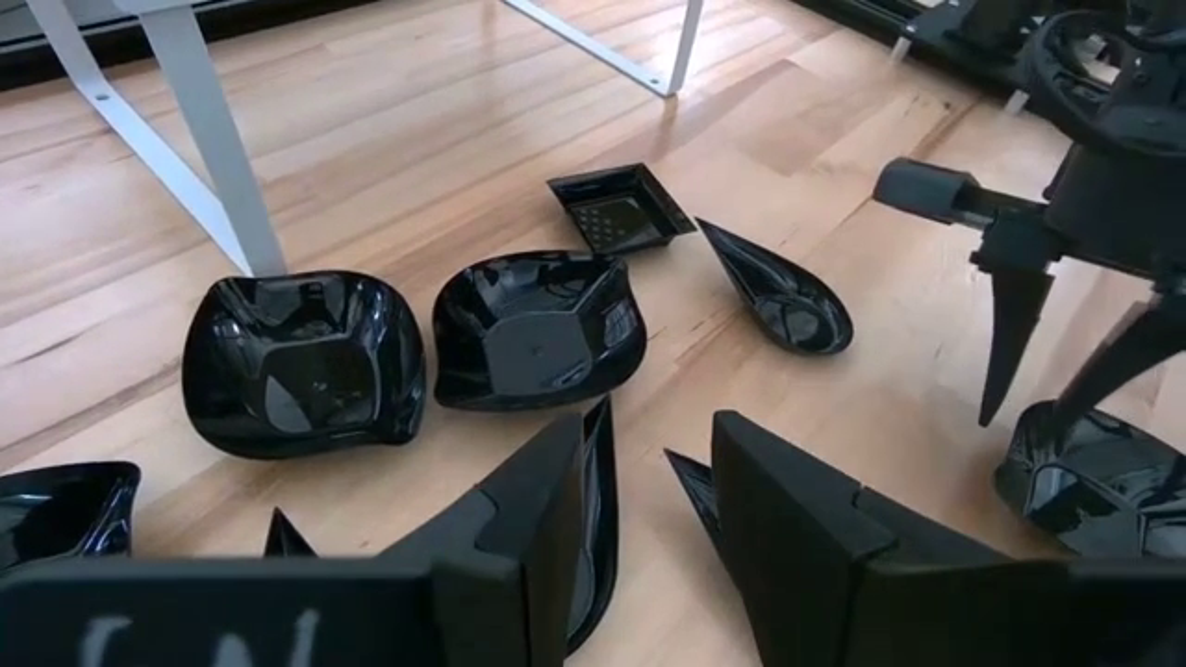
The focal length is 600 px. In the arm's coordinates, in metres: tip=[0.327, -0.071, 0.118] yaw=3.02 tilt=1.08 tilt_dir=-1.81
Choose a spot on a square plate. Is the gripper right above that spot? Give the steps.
Square plate: pixel (623, 212)
Spot straight below the gripper: (550, 639)
Gap right in the image ≈ 0.028 m
Gap up in the image ≈ 0.222 m
Image right, in the arm's axes = (cos(yaw), sin(yaw)) = (cos(3.02), sin(3.02)) = (-0.993, 0.121)
Image up, in the arm's axes = (-sin(yaw), cos(yaw)) = (-0.121, -0.993)
Move = gap right × image right + gap up × image up = 0.028 × (-0.993, 0.121) + 0.222 × (-0.121, -0.993) = (-0.055, -0.217) m
New position = tip + move = (0.327, -0.071) + (-0.055, -0.217) = (0.272, -0.288) m
Distance to move = √((-0.055)² + (-0.217)²) = 0.224 m
Lined up (within 0.02 m)? 0.224 ≥ 0.02, so no
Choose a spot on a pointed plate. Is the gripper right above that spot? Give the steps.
Pointed plate: pixel (801, 314)
Spot straight below the gripper: (550, 639)
Gap right in the image ≈ 0.116 m
Gap up in the image ≈ 0.152 m
Image right, in the arm's axes = (cos(yaw), sin(yaw)) = (cos(3.02), sin(3.02)) = (-0.993, 0.121)
Image up, in the arm's axes = (-sin(yaw), cos(yaw)) = (-0.121, -0.993)
Move = gap right × image right + gap up × image up = 0.116 × (-0.993, 0.121) + 0.152 × (-0.121, -0.993) = (-0.134, -0.137) m
New position = tip + move = (0.327, -0.071) + (-0.134, -0.137) = (0.193, -0.208) m
Distance to move = √((-0.134)² + (-0.137)²) = 0.192 m
Lined up (within 0.02 m)? 0.192 ≥ 0.02, so no
